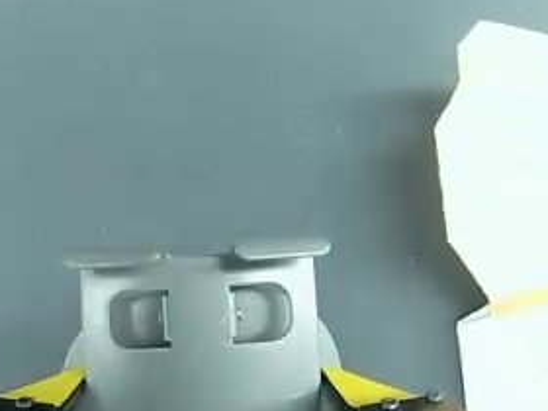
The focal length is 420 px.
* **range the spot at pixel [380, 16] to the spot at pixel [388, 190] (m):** 0.19
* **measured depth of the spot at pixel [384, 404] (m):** 0.08
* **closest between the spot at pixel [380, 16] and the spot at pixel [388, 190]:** spot at pixel [388, 190]
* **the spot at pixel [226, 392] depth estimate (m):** 0.10
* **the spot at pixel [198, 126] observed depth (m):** 0.29
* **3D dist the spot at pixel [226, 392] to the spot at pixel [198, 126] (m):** 0.23
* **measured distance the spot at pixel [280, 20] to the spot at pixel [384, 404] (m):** 0.33
